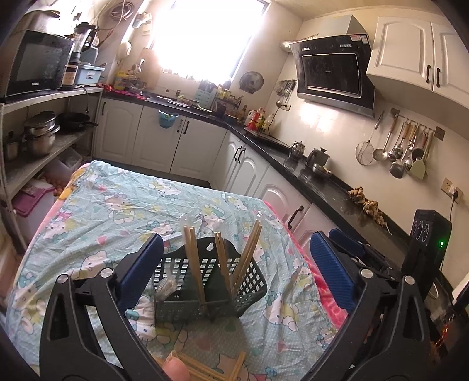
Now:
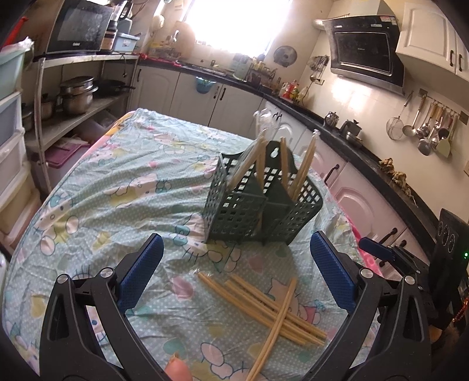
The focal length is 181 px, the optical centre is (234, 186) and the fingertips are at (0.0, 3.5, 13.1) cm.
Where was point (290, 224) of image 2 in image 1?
[238, 303]
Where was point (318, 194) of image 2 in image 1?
[262, 280]
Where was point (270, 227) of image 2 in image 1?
[215, 310]
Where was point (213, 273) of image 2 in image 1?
[163, 354]
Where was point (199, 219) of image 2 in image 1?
[147, 303]
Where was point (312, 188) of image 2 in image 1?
[256, 272]
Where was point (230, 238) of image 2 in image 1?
[177, 321]
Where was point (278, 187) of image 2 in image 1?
[218, 277]
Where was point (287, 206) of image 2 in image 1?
[226, 300]
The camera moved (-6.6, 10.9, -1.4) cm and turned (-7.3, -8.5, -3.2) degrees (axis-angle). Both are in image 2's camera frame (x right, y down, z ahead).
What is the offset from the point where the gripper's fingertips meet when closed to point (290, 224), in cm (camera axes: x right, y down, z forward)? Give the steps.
Same point in image 1: (238, 303)
Lens distortion: too large to triangulate
Depth by eye ≈ 29.8 cm
Right of the camera ≈ 9.8 cm
Down from the camera ≈ 6.4 cm
Offset = (right, down, depth) - fingertips = (9.8, 6.4, 29.8) - (0.0, 3.5, 13.1) = (9.8, 2.9, 16.7) cm
Between the fingers? no
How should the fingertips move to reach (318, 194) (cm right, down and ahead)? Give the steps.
Same point in image 1: (262, 280)
Lens distortion: too large to triangulate
Depth by eye ≈ 28.8 cm
Right of the camera ≈ 14.6 cm
Down from the camera ≈ 1.3 cm
Offset = (right, down, depth) - fingertips = (14.6, 1.3, 28.8) - (0.0, 3.5, 13.1) = (14.6, -2.2, 15.7) cm
Between the fingers? no
